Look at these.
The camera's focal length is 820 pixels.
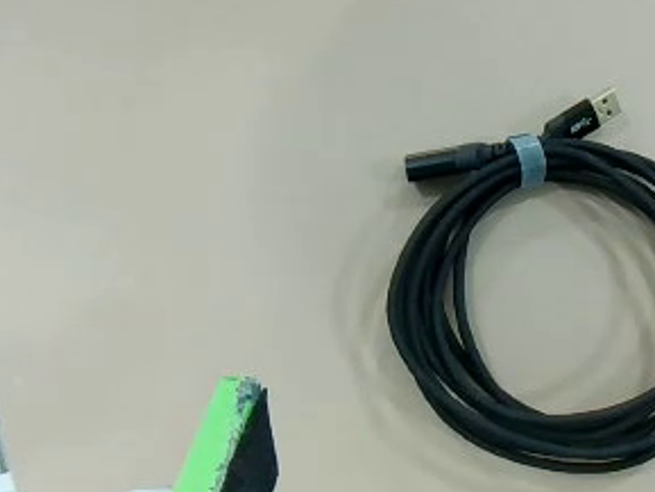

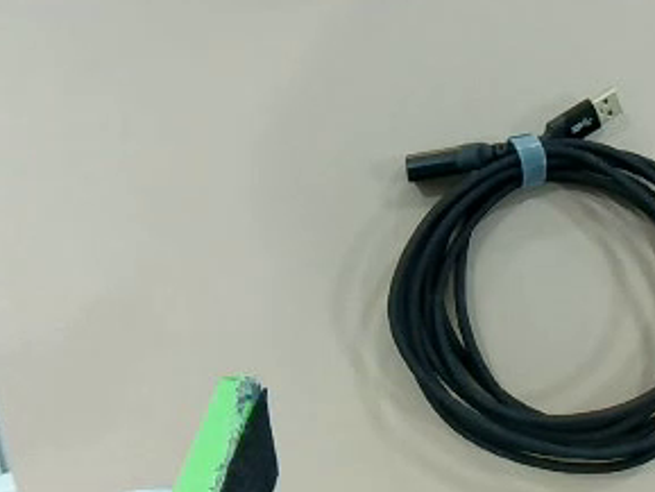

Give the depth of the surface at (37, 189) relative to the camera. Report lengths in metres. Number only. 0.361
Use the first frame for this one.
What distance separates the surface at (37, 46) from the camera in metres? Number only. 0.382
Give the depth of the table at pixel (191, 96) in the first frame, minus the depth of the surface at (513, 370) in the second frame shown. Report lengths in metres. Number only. 0.048
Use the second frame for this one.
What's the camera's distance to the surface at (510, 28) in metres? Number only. 0.357
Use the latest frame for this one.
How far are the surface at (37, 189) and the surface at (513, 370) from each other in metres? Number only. 0.224
